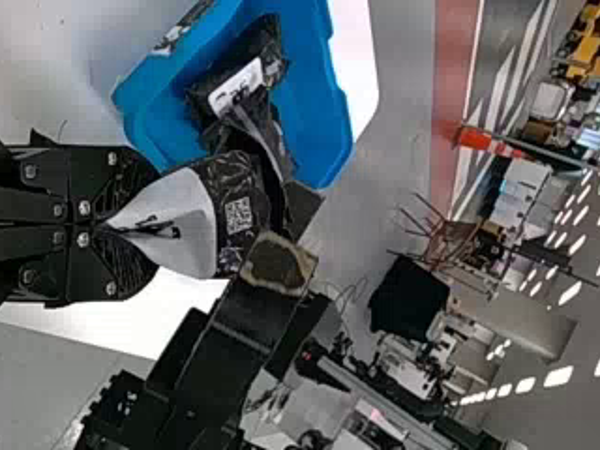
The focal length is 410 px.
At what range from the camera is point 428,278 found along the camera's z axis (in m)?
4.637

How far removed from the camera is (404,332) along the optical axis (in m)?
4.597

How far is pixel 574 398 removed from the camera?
4908 mm

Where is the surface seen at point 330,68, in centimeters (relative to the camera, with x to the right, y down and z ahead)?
(3.6, -18.5, 47.8)

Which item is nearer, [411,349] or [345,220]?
[345,220]

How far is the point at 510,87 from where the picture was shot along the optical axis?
584.1cm

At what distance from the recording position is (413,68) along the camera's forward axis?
286.1 cm

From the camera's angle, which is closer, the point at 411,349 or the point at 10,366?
the point at 10,366

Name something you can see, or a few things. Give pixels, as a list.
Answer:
- packet (239, 212)

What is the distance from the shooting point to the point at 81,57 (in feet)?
1.000

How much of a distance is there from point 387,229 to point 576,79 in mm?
6651

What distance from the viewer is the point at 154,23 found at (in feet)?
1.118

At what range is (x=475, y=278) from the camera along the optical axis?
22.382ft

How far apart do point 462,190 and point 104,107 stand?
6.462 meters

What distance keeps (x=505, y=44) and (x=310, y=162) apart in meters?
4.978

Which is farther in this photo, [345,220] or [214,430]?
[345,220]

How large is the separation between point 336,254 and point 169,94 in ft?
9.524

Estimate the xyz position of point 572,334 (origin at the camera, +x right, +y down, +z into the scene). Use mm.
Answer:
(3868, 1559, 5821)
